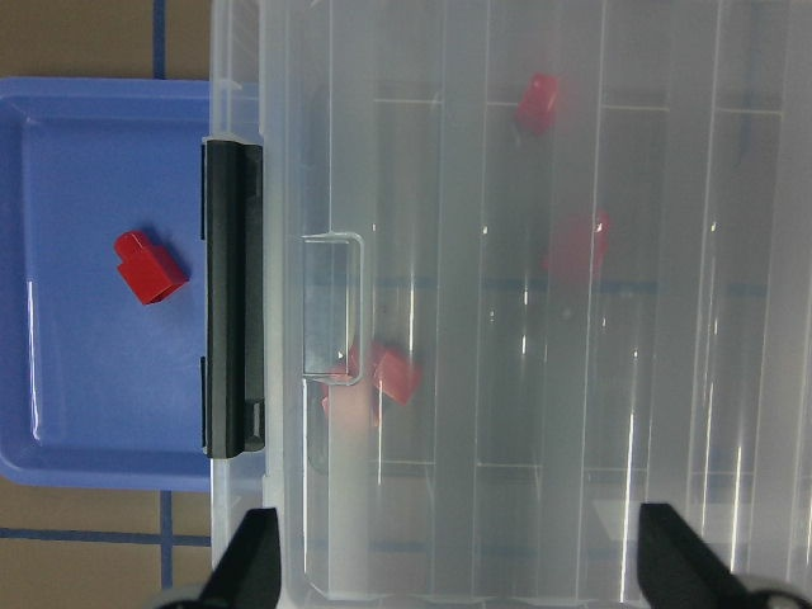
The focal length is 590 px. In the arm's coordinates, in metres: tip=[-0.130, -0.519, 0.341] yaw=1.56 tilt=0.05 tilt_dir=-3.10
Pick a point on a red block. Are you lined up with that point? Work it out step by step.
Red block: pixel (154, 275)
Going straight down, the gripper lands at: (429, 352)
Gap right in the image ≈ -0.211 m
Gap up in the image ≈ 0.069 m
Image right, in the arm's axes = (cos(yaw), sin(yaw)) = (cos(1.56), sin(1.56)) = (0.011, 1.000)
Image up, in the arm's axes = (-sin(yaw), cos(yaw)) = (-1.000, 0.011)
Move = gap right × image right + gap up × image up = -0.211 × (0.011, 1.000) + 0.069 × (-1.000, 0.011) = (-0.071, -0.210) m
Goal = tip + move = (-0.130, -0.519) + (-0.071, -0.210) = (-0.201, -0.729) m
Length of the move = √((-0.071)² + (-0.210)²) = 0.222 m
Lined up (within 0.02 m)? 0.222 ≥ 0.02, so no
